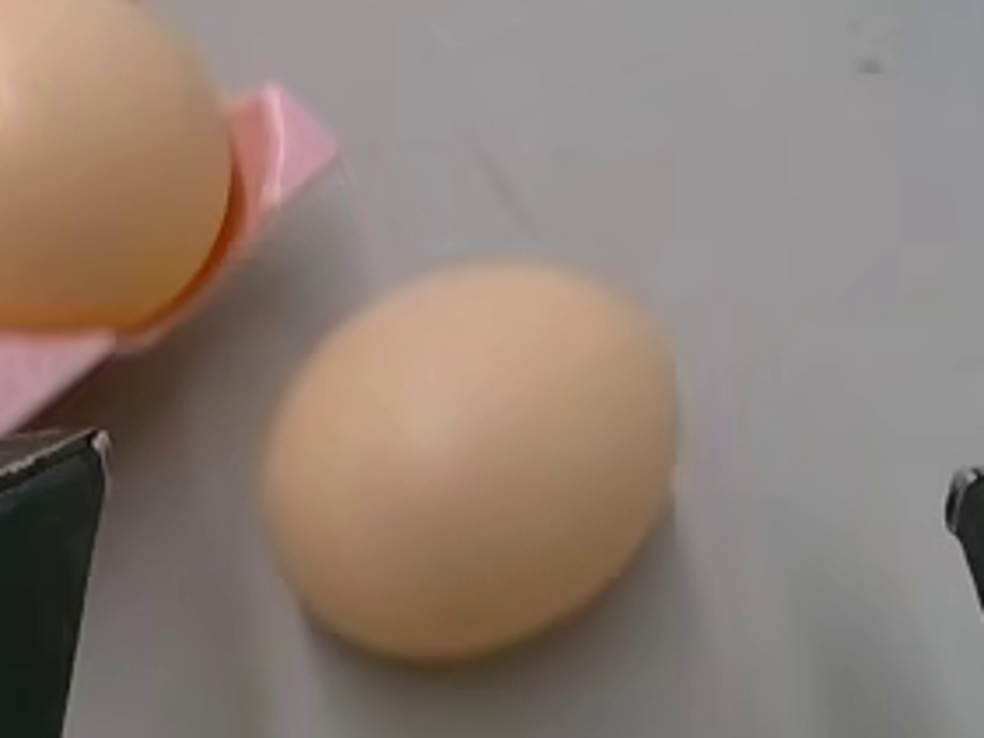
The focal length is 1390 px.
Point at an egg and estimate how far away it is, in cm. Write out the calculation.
Location: (470, 452)
Opposite edges: (278, 557), (669, 361)
Size in pixels = sqrt((669 - 278)^2 + (557 - 361)^2) = 437 px
Real size ≈ 4.5 cm
Distance = focal length * real size / size in pixels = 1390 * 4.5 / 437 = 14.3 cm
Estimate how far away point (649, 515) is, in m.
0.143
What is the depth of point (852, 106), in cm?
19.8
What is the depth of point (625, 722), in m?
0.146
